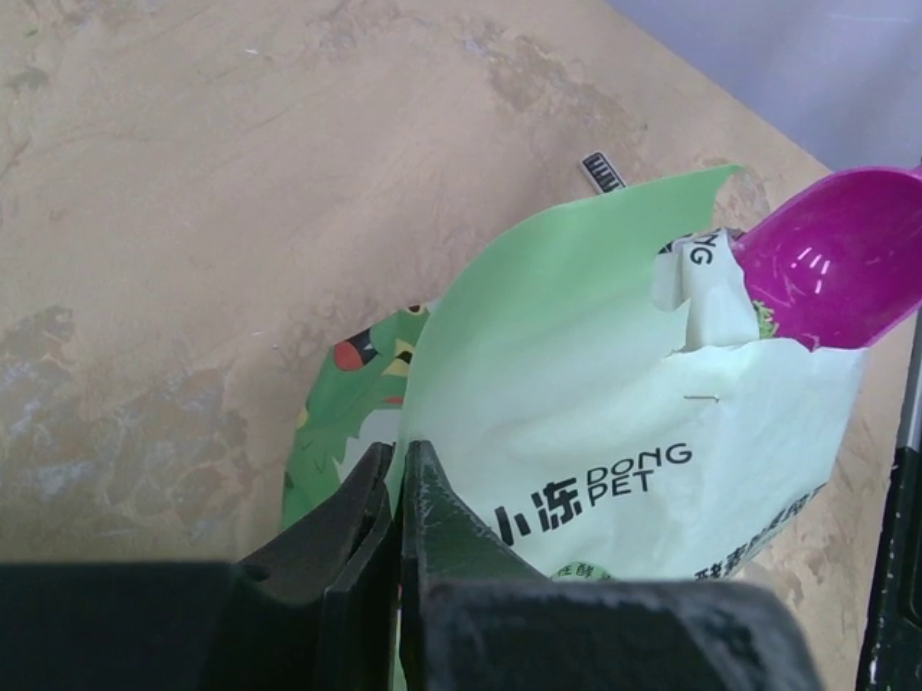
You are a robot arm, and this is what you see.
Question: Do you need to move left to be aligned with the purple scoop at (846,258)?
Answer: No.

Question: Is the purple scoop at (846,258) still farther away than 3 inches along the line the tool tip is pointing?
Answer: Yes.

